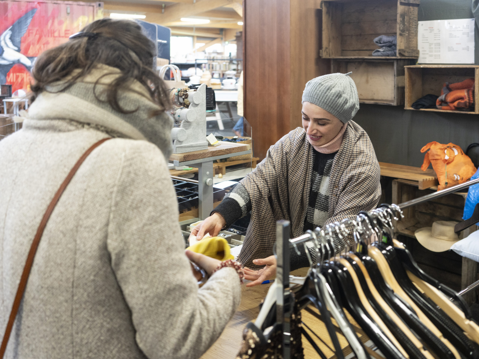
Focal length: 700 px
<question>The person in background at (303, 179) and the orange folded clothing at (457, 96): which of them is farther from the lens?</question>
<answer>The orange folded clothing.</answer>
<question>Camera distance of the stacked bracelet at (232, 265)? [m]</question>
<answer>Around 1.80 m.</answer>
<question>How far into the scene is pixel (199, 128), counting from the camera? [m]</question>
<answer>Around 3.74 m.</answer>
